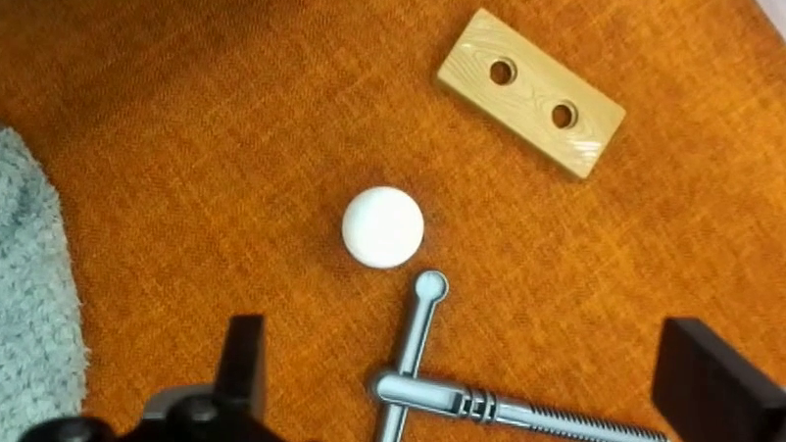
Would it be wrong to deny that the smooth white ball is to the right of the wooden block seen at (503, 73), from the camera's perspective?
A) yes B) no
B
Suppose the robot spins its wrist half a turn around the camera's viewing axis. Would the smooth white ball then appear right or left of the wooden block seen at (503, 73)?
A) right B) left
A
